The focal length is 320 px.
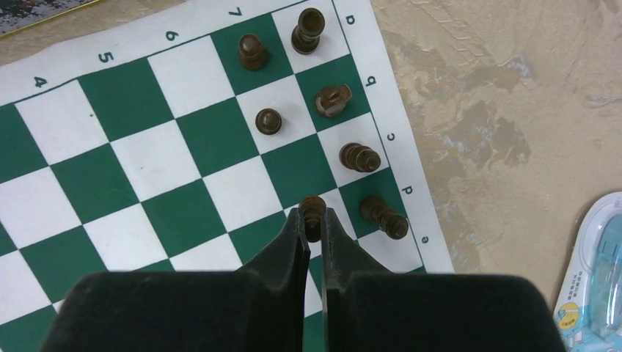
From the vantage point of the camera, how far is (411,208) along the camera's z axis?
0.212 m

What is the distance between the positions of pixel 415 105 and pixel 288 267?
0.523 ft

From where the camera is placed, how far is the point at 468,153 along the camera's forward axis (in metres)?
0.214

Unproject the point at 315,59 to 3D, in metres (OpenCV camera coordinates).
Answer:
(-0.001, -0.073, 0.189)

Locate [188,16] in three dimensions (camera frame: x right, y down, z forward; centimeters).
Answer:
(-7.1, -9.2, 17.6)

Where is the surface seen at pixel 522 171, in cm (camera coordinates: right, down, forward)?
(14.5, -0.6, 22.3)

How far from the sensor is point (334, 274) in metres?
0.073

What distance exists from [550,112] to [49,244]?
330 mm

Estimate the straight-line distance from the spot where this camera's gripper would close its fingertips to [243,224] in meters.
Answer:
0.065

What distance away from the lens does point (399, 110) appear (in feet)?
0.661

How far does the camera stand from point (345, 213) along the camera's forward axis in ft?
0.676

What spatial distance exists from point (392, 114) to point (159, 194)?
150 millimetres

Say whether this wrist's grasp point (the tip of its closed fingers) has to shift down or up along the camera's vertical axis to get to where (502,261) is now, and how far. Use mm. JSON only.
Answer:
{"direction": "down", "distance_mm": 43}

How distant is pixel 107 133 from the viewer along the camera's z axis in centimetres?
17.7

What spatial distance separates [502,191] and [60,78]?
28.1 cm

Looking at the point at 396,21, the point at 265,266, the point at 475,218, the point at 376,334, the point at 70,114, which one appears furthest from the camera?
the point at 475,218

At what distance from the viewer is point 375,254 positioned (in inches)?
8.39

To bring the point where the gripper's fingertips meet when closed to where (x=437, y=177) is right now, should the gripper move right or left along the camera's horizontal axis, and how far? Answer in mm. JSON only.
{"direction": "right", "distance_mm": 82}

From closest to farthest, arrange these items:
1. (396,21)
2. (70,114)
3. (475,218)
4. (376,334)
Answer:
(376,334)
(70,114)
(396,21)
(475,218)

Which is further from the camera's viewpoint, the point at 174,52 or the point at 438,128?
the point at 438,128

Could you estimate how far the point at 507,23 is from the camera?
206mm

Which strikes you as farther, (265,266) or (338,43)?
(338,43)

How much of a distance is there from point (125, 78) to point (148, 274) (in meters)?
0.179

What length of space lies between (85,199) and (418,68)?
0.214 metres

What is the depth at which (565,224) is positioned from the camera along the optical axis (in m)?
0.234

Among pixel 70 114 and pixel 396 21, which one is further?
pixel 396 21

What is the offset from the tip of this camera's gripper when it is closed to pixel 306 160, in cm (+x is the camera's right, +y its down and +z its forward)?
(-0.5, -2.8, 4.7)
